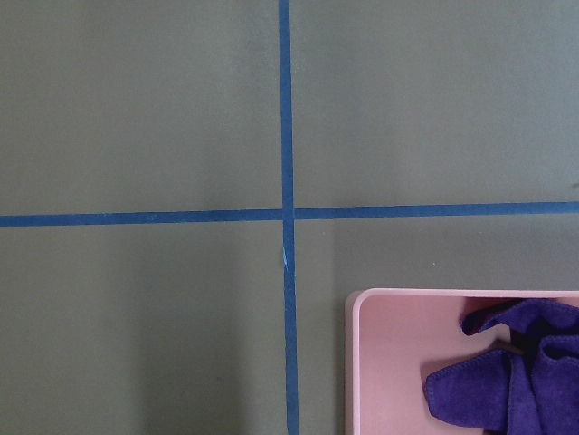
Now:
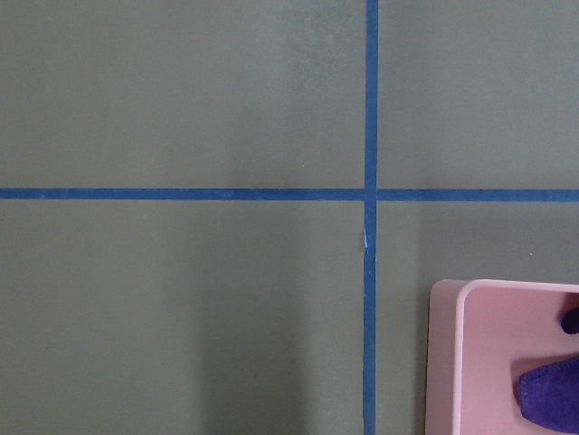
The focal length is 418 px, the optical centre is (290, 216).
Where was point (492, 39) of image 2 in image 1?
[392, 71]
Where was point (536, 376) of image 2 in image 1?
[441, 376]
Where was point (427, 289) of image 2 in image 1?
[342, 301]
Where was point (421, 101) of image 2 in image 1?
[331, 127]
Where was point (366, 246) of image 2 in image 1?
[286, 262]
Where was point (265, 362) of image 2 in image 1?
[192, 379]
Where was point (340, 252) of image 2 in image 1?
[261, 269]
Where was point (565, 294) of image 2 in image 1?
[465, 299]
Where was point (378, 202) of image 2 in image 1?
[295, 221]
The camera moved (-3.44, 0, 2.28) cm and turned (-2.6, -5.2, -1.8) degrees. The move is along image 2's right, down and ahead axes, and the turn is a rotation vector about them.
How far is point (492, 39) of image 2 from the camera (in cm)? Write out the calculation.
Match in image 1: (392, 71)
Lens distortion: small
With the camera's turn undone = (392, 71) rotated by (2.6, 5.2, 1.8) degrees = (440, 49)
Shift in x = 440 - 492 = -52 px
Pixels from centre = 440 - 290 = 150 px
Depth = (focal length * move right - pixels from centre * move ahead) / shift = (418 * (-3.44) - 150 * 2.28) / (-52) = (-1437.92 - 342) / (-52) = -1779.92 / (-52) = 34.2 cm
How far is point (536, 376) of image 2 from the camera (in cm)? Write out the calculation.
Match in image 1: (441, 376)
Lens distortion: small
With the camera's turn undone = (441, 376) rotated by (2.6, 5.2, 1.8) degrees = (477, 365)
Shift in x = 477 - 536 = -59 px
Pixels from centre = 477 - 290 = 187 px
Depth = (focal length * move right - pixels from centre * move ahead) / shift = (418 * (-3.44) - 187 * 2.28) / (-59) = (-1437.92 - 426.36) / (-59) = -1864.28 / (-59) = 31.6 cm
